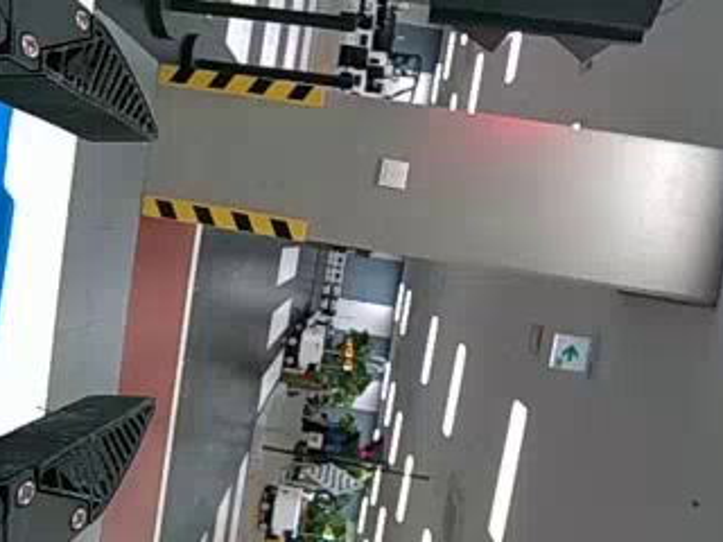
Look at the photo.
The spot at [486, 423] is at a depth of 5.20 meters.
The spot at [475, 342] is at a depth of 6.19 meters.
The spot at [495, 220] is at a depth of 2.27 meters.
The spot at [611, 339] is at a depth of 3.13 meters.
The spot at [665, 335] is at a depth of 2.61 meters.
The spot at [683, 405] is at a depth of 2.40 meters.
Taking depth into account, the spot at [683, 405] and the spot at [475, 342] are 3.80 meters apart.
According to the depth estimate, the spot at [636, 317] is 2.90 meters from the camera.
